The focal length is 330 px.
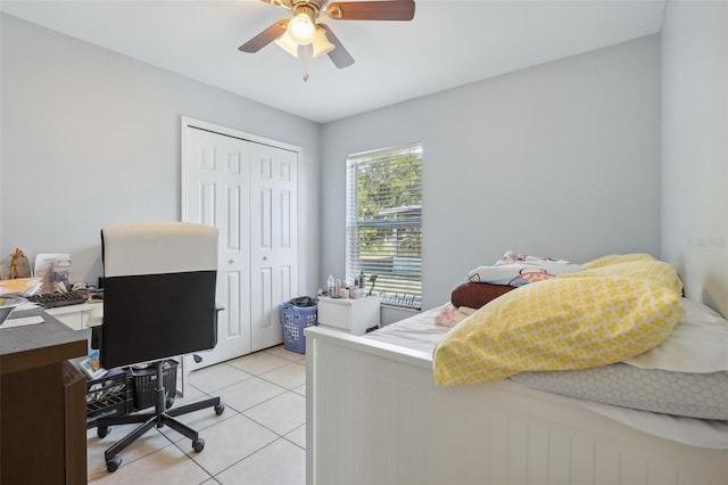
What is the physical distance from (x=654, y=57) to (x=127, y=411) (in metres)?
4.16

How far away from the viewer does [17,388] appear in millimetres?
534

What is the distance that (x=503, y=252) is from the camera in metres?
2.81

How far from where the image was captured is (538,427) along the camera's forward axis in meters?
0.83

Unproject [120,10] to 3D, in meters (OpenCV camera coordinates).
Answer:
(-1.51, -1.43, 2.05)

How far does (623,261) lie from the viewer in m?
1.88

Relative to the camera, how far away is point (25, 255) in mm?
2115

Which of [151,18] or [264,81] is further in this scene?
[264,81]

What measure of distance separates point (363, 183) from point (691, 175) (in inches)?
111

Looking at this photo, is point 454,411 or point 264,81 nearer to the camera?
point 454,411

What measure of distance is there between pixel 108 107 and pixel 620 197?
149 inches

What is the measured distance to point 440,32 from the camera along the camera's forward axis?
225 centimetres

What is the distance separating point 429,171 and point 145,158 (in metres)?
2.46

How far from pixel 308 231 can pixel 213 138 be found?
1.44 m

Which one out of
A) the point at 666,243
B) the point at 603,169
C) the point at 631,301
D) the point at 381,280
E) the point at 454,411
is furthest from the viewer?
the point at 381,280

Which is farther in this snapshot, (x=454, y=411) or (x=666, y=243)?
(x=666, y=243)

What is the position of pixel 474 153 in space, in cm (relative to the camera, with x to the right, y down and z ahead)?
(99, -80, 296)

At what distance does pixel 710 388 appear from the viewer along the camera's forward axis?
646mm

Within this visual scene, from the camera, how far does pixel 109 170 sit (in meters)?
2.49

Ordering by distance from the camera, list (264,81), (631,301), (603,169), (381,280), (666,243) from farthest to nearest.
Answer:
(381,280) > (264,81) > (603,169) > (666,243) > (631,301)

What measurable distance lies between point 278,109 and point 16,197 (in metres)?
2.28

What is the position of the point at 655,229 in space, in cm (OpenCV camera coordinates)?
(196, -9, 223)

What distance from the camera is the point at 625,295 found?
0.75 metres
